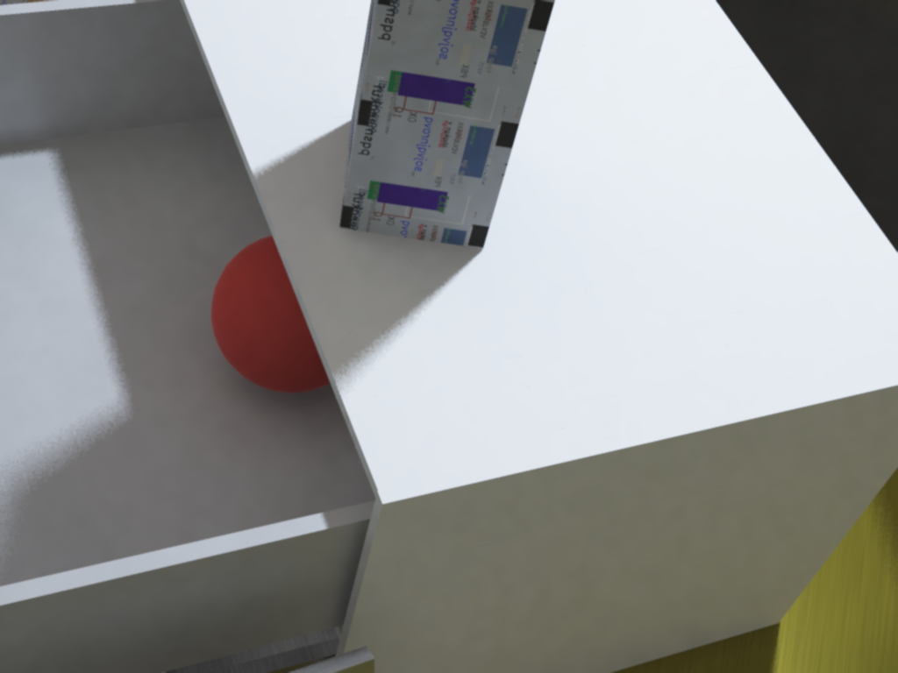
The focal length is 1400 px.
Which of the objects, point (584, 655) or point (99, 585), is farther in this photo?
point (584, 655)

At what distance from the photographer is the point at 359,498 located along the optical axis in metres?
0.699

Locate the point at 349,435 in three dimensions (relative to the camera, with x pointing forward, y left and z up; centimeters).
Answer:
(72.2, 5.1, -5.1)

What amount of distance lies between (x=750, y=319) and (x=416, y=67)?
20.3cm

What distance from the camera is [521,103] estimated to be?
581 millimetres

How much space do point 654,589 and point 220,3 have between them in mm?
382

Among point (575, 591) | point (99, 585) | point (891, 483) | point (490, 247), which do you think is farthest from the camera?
point (891, 483)

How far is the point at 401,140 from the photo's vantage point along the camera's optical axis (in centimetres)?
59.9

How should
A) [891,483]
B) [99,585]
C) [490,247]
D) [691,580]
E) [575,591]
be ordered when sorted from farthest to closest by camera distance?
[891,483] → [691,580] → [575,591] → [490,247] → [99,585]

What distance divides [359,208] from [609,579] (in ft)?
0.748

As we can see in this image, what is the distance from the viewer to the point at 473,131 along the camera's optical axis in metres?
0.594

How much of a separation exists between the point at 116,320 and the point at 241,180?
0.128 metres

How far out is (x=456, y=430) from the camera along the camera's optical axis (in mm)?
583

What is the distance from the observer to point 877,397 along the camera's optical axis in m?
0.645

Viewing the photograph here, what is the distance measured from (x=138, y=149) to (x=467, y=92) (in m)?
0.311

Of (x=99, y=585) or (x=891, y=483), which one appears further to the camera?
(x=891, y=483)

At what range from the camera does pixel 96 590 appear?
1.797ft

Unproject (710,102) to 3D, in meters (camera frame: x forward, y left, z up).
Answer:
(0.748, -0.140, 0.125)

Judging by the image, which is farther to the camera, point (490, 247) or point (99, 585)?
point (490, 247)

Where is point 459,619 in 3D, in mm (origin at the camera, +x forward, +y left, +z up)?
(672, -5, -137)

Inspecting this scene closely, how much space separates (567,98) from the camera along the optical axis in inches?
28.73

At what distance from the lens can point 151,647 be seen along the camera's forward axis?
603mm

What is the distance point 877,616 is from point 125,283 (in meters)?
0.501
